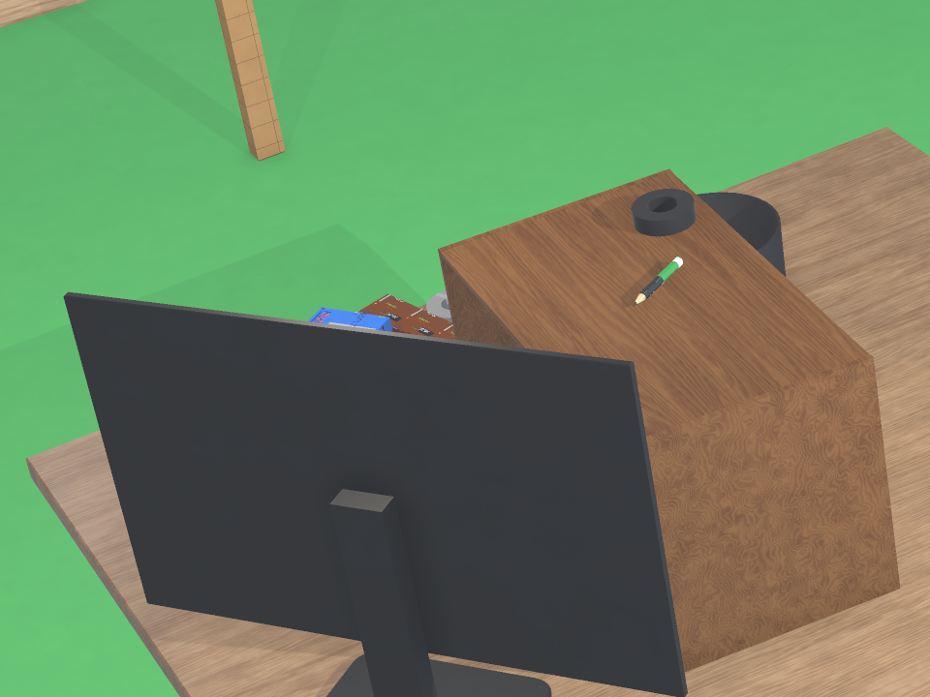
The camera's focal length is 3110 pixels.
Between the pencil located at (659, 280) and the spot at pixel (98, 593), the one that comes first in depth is the pencil located at (659, 280).
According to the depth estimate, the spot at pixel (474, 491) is 9.2 ft from the camera.
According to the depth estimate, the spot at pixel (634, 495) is 9.0 ft from the camera.
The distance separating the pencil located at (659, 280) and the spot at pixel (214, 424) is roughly 1.6 ft.
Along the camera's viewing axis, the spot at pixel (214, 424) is 9.6 ft out.
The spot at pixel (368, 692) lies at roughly 10.1 ft from the camera.
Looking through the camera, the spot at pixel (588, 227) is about 10.6 ft away.
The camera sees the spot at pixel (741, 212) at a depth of 11.9 ft.
